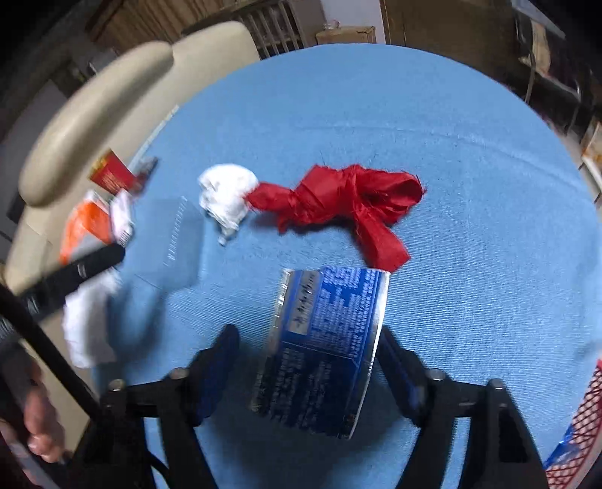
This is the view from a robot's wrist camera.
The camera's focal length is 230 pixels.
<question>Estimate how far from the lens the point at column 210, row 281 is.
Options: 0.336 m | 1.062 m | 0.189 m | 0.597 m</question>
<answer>0.189 m</answer>
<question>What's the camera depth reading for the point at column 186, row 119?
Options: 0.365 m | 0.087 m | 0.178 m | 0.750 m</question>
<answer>0.365 m</answer>
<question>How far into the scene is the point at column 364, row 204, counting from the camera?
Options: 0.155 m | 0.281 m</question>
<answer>0.155 m</answer>
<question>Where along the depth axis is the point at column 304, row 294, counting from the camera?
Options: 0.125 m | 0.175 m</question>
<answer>0.125 m</answer>
